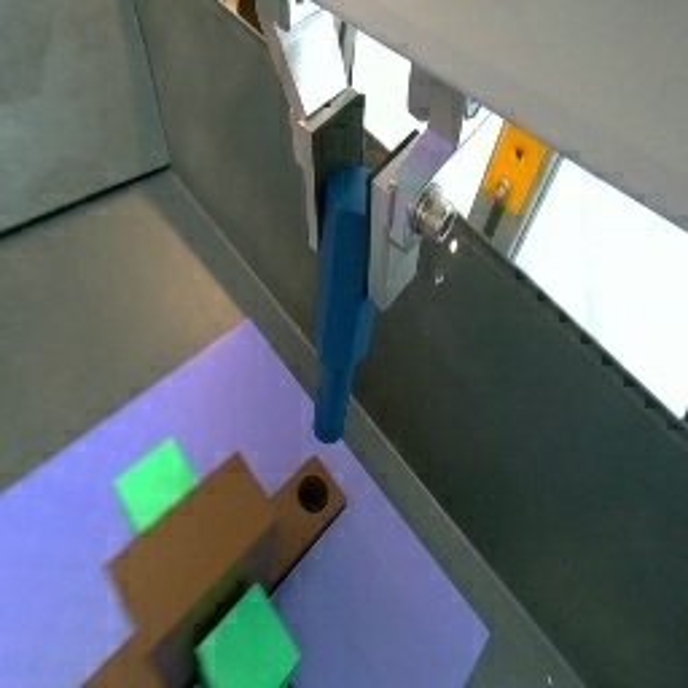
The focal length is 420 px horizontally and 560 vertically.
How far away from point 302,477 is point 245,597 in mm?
85

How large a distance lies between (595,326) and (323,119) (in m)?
0.273

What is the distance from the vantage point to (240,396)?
0.952 ft

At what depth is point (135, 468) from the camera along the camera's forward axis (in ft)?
0.645

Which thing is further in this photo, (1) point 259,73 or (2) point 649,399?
(1) point 259,73

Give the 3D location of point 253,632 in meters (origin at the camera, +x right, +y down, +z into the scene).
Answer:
(-0.034, 0.090, 0.173)

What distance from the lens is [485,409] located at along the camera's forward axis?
299 millimetres

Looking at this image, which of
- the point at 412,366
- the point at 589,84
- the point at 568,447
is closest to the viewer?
the point at 589,84

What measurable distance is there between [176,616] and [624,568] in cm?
26.3

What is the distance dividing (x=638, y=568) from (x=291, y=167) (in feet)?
1.083

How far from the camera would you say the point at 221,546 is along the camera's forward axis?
16.5cm

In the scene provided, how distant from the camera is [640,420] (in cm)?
23.8

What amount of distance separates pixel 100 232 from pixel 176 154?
0.108 metres

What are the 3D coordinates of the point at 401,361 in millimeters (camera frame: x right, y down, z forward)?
(52, 11, 336)

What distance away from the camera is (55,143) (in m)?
0.409

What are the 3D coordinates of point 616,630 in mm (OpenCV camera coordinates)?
(181, 139, 269)

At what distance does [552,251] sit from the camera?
1.044ft

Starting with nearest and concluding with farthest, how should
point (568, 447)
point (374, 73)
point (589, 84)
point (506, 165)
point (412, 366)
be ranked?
1. point (589, 84)
2. point (568, 447)
3. point (506, 165)
4. point (412, 366)
5. point (374, 73)

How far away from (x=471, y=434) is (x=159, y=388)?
0.727 feet

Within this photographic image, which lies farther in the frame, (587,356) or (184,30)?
(184,30)

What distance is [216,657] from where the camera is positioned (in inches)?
6.54

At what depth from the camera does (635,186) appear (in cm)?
6.1

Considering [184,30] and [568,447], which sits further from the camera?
[184,30]
